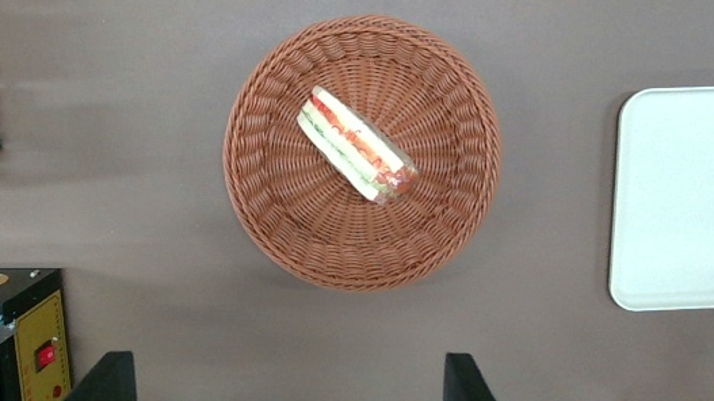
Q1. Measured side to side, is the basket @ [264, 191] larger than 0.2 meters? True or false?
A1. True

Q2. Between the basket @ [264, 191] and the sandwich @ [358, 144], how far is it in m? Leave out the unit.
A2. 0.143

